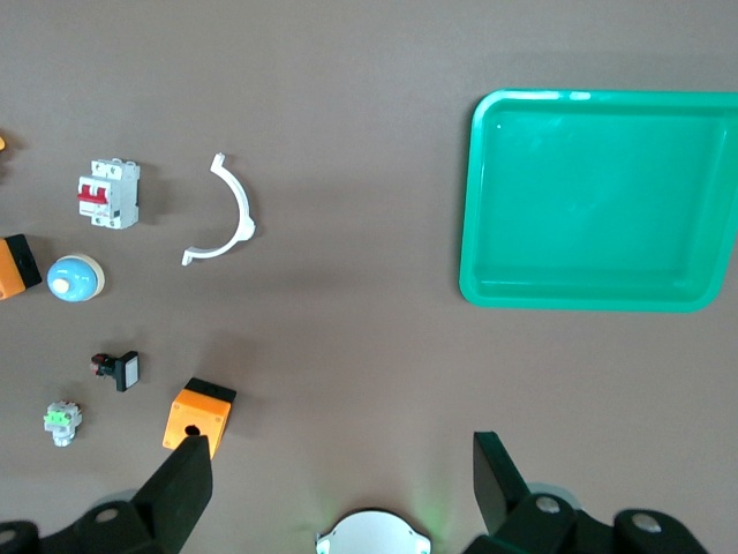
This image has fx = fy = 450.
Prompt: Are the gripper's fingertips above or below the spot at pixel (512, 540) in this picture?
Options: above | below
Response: above

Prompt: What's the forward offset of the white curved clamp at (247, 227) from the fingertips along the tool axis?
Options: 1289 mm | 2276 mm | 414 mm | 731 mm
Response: 414 mm

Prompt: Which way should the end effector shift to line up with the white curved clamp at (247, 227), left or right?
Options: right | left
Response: left

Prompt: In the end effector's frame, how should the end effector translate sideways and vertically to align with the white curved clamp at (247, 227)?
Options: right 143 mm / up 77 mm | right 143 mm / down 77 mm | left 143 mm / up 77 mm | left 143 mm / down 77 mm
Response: left 143 mm / up 77 mm

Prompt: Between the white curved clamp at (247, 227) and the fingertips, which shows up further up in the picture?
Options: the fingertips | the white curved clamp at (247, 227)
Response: the white curved clamp at (247, 227)

